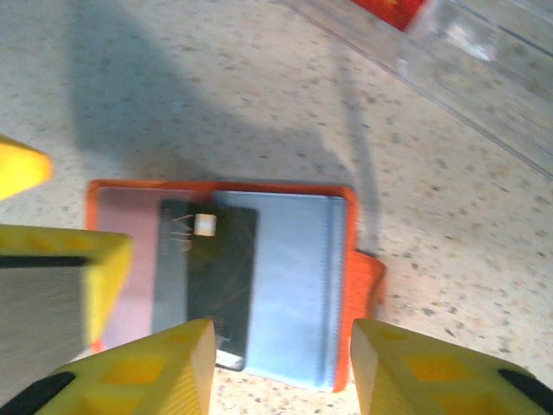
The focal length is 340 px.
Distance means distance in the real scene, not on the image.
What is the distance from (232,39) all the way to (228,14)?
1.4cm

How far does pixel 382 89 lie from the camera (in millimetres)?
151

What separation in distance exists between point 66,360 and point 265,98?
13.9 centimetres

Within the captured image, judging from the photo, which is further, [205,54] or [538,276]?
[205,54]

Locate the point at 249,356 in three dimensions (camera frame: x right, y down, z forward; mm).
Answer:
(-14, 73, 169)

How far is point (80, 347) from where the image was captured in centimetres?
11.4

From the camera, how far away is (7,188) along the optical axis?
0.182 metres

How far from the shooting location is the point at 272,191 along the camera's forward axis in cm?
17.1

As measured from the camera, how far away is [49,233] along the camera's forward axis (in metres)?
0.111

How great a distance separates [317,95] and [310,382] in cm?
13.7

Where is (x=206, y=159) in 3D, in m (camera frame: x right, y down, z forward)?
(-0.040, -0.029, 0.189)

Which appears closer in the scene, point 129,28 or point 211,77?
point 211,77

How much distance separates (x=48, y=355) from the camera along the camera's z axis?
10.5 cm

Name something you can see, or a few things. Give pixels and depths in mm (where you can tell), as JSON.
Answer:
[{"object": "dark grey card", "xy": [206, 272], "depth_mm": 174}, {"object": "clear tray", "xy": [483, 95]}]

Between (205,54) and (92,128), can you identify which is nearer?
(205,54)

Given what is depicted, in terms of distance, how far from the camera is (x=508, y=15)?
0.130 m

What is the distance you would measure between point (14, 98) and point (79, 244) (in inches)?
8.37

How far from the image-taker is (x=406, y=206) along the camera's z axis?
15.0cm
